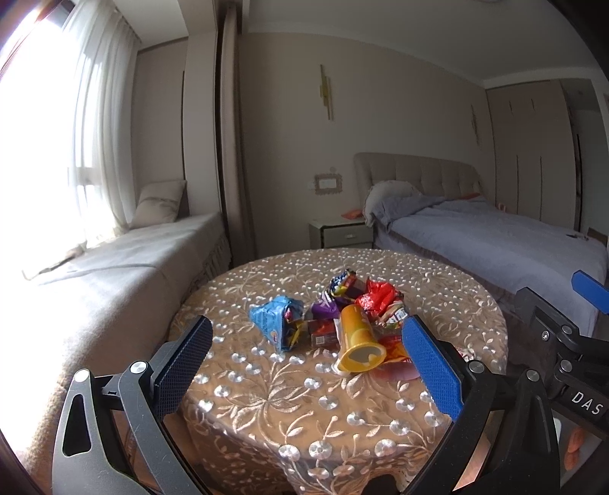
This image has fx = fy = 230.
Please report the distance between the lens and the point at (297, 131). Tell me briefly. Close to 1.92 m.
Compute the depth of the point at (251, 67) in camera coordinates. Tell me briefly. Roughly 1.61 m.
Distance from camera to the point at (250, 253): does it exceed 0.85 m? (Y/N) Y
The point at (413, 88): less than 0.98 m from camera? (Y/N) N
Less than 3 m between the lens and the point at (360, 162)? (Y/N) Y
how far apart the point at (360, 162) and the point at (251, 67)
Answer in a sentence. I get 1.41 m.
